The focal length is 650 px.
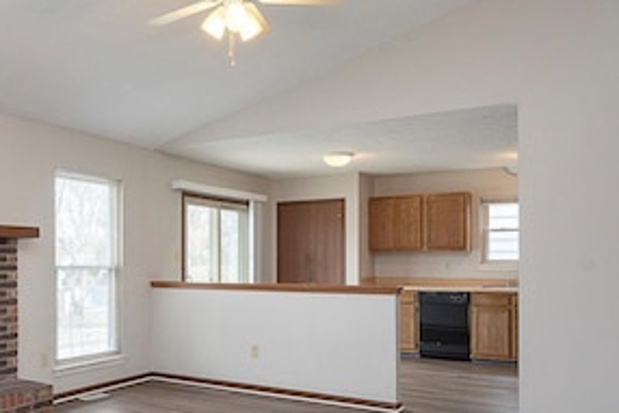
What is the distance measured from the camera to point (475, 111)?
5.05m

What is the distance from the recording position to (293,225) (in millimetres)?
8714

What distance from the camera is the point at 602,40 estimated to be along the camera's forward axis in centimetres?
465

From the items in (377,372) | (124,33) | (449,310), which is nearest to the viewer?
(124,33)

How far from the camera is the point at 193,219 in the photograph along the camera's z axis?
285 inches

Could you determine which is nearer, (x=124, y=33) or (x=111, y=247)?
(x=124, y=33)

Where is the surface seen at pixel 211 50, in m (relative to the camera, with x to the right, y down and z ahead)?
(-0.73, -1.12, 4.71)

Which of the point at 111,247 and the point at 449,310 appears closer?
the point at 111,247

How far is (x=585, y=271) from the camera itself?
4.61m

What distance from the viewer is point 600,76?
4644 millimetres

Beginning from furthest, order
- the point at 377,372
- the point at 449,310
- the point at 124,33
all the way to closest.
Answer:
the point at 449,310, the point at 377,372, the point at 124,33

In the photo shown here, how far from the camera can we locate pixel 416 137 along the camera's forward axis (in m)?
6.05

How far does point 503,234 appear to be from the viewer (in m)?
8.20

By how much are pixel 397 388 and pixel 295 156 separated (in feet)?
9.08

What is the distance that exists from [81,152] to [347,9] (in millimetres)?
2500

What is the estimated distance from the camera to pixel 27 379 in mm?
4670

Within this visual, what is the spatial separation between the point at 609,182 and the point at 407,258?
4190 mm

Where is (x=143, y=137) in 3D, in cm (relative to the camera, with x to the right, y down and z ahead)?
(-154, -63, 585)

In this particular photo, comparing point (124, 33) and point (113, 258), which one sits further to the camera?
point (113, 258)

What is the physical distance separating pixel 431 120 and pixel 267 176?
3457 mm

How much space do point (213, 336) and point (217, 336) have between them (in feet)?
0.16

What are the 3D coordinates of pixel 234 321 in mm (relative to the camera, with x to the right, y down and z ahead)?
(-698, 1050, 5832)

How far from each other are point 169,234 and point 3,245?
2109mm
